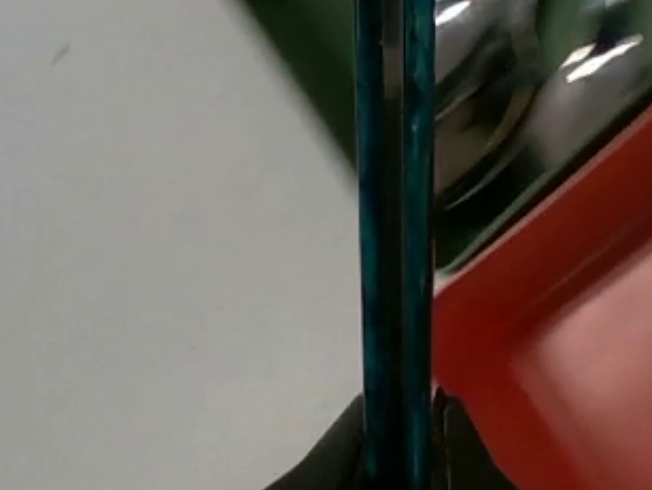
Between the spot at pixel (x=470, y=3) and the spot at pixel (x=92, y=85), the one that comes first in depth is the spot at pixel (x=470, y=3).
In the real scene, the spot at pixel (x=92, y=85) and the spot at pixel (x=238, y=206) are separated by 12.1 centimetres, point to point.
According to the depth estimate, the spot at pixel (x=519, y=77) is 28.6 centimetres from the camera.
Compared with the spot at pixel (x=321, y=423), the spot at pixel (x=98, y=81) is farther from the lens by 10.6 centimetres.
